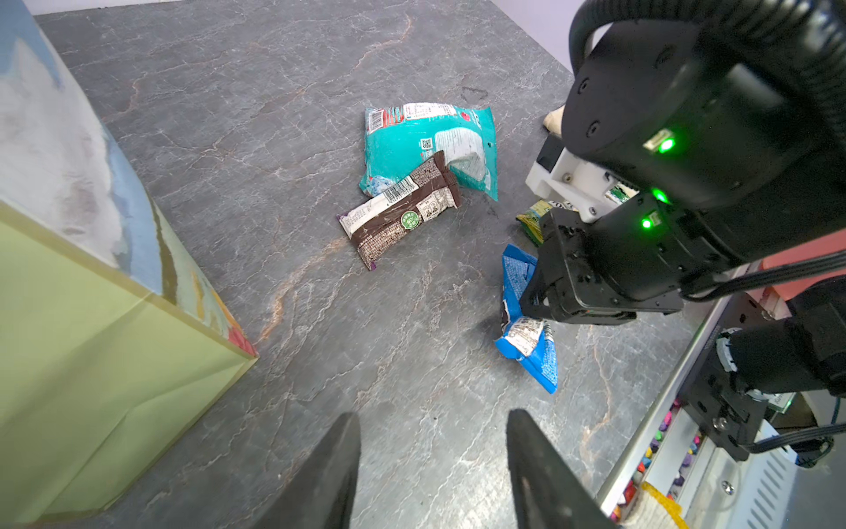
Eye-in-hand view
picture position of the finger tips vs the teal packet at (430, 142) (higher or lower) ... lower
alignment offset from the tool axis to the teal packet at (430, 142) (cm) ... 1 right, 5 up
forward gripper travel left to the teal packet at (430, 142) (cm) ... 28
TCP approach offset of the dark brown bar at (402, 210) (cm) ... 21
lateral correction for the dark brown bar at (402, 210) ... left
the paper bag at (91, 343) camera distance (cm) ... 11
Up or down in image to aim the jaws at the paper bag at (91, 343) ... up
